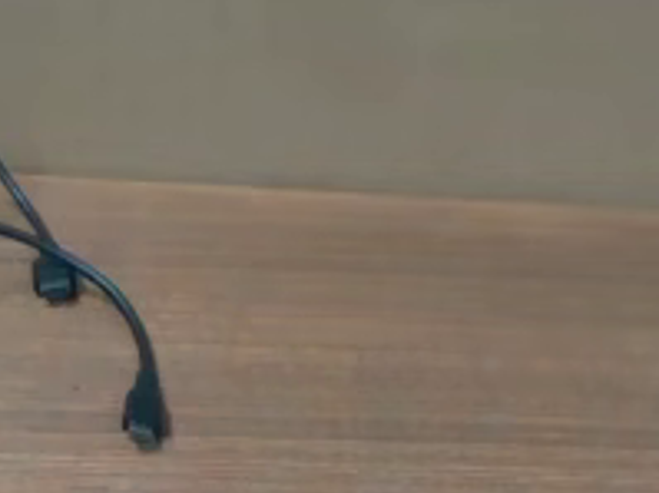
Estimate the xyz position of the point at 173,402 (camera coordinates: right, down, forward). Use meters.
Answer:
(-0.064, 0.063, 0.431)

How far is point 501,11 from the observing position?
23.20 inches

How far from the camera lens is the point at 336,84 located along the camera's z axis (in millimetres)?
609

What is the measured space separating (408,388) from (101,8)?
0.945ft

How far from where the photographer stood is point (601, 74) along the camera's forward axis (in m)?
0.603

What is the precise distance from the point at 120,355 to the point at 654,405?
22.5cm

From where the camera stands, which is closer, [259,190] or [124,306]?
[124,306]

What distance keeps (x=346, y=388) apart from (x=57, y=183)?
0.259 m

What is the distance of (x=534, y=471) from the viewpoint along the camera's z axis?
0.405 metres

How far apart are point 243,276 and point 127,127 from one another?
0.480ft

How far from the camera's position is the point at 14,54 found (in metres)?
0.606

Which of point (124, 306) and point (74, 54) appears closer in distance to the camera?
point (124, 306)

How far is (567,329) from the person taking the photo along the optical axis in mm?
502

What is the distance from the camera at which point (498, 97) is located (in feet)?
2.003

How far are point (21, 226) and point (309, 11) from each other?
0.195 m

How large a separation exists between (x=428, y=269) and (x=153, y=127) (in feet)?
0.620

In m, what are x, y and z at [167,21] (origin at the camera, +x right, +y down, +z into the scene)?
(-0.091, -0.124, 0.597)

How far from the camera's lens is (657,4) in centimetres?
58.6

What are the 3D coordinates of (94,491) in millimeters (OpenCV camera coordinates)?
(-85, 88, 376)

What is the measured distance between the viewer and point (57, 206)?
1.944 feet
